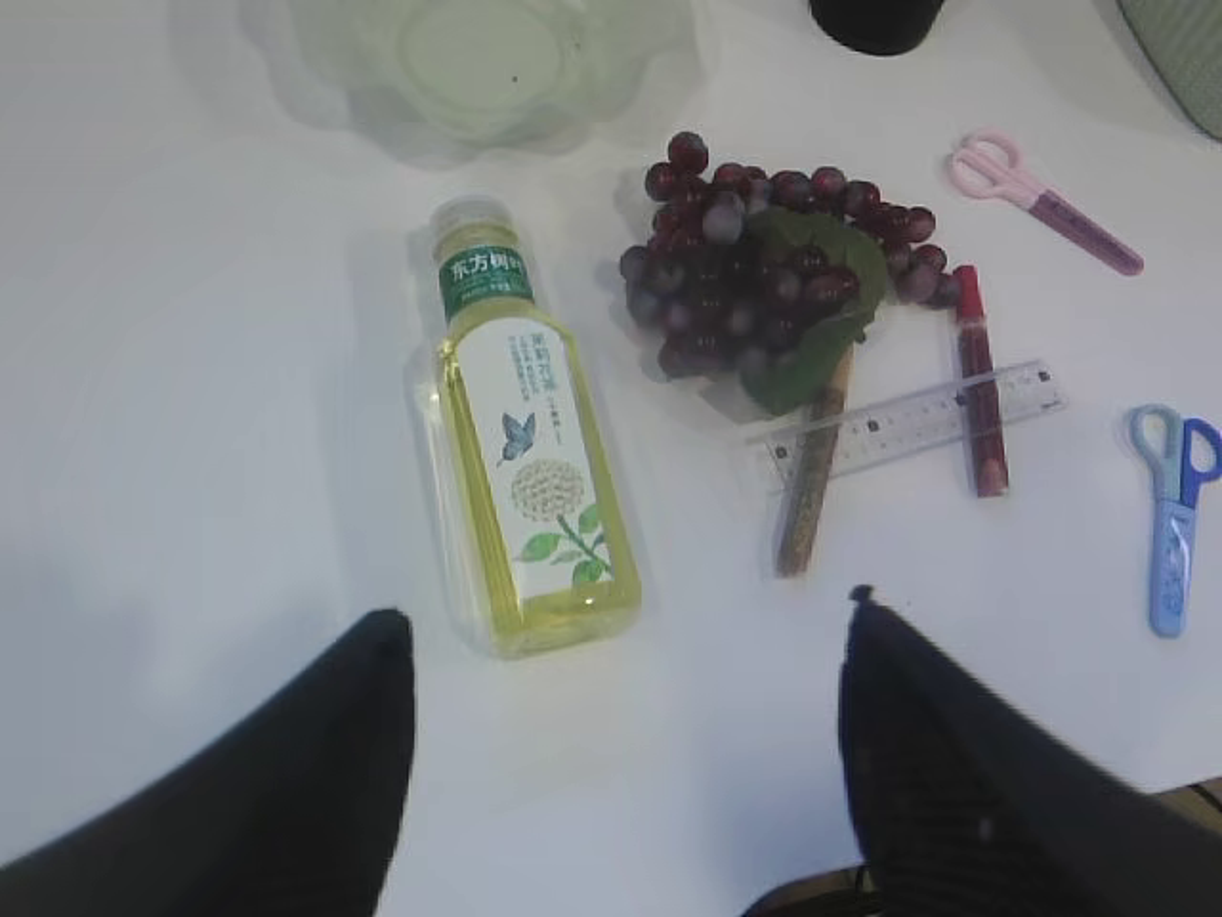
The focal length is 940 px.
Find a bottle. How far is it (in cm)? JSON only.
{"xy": [545, 520], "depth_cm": 35.6}
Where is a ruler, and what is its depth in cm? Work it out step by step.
Pixel: (888, 430)
Edge pixels: (893, 399), (906, 455)
Span in the image = sqrt((906 - 893)**2 + (455 - 399)**2) = 57 px
True span ~ 3.0 cm
Distance from the camera = focal length * true span / span in the image = 940 * 3.0 / 57 = 49.5 cm
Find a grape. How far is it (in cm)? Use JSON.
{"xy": [690, 153], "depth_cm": 45.4}
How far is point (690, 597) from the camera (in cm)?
41.7
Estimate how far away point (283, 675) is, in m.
0.380
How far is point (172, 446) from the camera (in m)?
0.412
